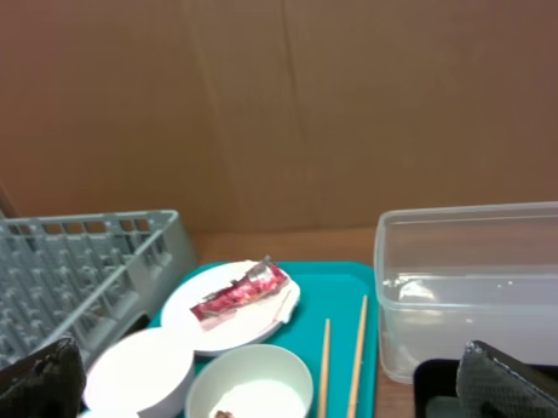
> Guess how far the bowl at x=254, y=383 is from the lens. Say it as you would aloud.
four hundred fifteen millimetres
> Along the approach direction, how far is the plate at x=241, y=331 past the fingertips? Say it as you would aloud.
three hundred thirty millimetres
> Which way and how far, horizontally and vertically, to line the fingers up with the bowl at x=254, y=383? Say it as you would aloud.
sixteen millimetres to the left, two hundred sixty-two millimetres down
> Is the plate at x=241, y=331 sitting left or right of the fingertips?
left
